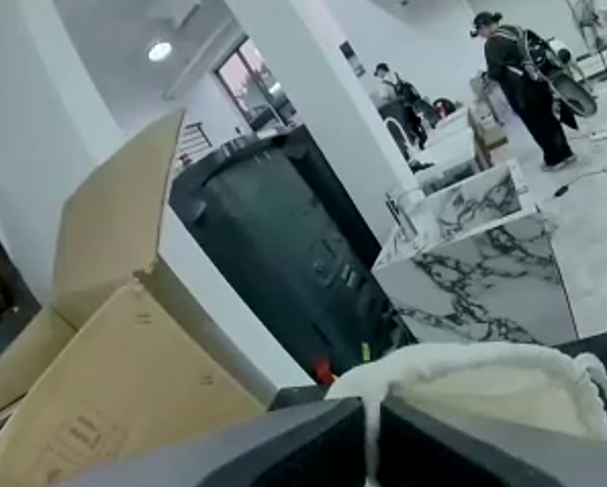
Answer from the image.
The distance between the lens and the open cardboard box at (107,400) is 0.307 meters.
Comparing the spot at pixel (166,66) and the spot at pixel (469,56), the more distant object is the spot at pixel (166,66).
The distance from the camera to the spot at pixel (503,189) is 0.888 meters.
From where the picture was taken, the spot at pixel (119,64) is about 5.316 meters away.
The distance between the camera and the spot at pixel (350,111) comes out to 1.160 meters.
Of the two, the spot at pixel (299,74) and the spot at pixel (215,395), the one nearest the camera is the spot at pixel (215,395).
